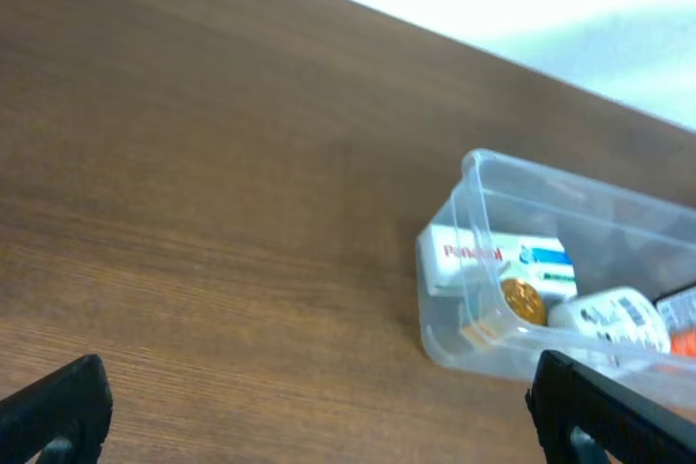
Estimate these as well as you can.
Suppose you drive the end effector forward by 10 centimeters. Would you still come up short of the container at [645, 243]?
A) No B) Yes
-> B
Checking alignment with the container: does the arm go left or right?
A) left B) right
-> B
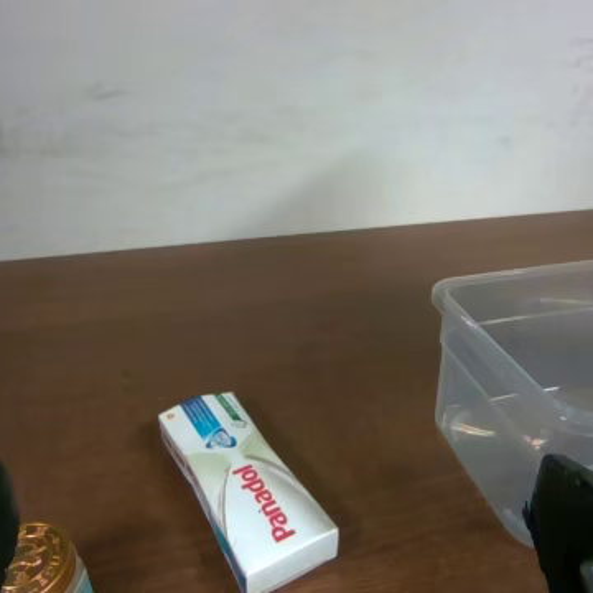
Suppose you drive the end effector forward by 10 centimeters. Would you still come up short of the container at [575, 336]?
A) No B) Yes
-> B
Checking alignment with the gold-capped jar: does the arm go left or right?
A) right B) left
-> B
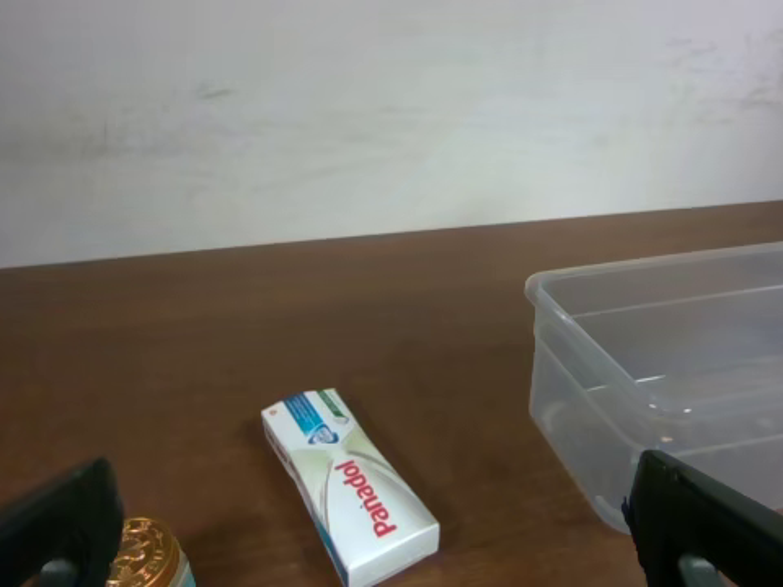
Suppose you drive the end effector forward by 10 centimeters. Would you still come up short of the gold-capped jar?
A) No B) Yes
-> A
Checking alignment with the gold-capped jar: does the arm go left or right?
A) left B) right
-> A
